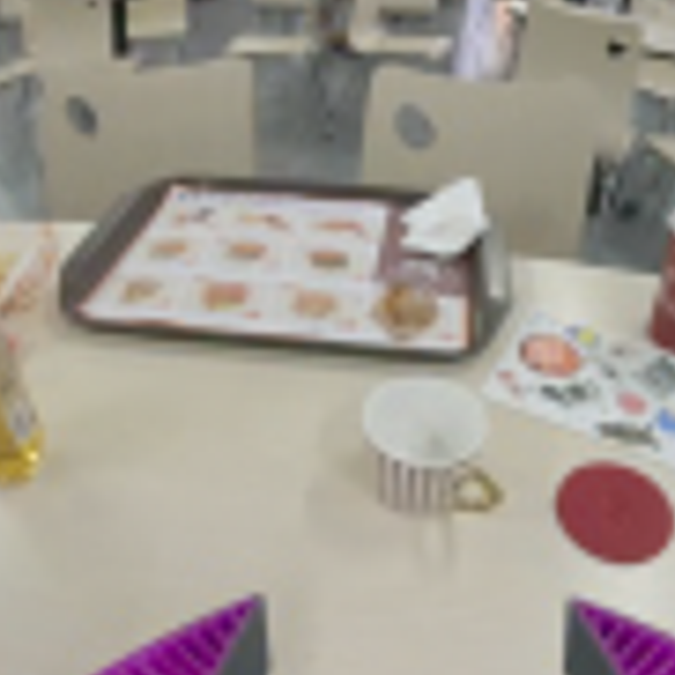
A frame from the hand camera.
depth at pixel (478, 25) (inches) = 184
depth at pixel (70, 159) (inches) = 37
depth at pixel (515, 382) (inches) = 21
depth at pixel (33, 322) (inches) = 23
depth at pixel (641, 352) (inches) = 23
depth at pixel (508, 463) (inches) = 18
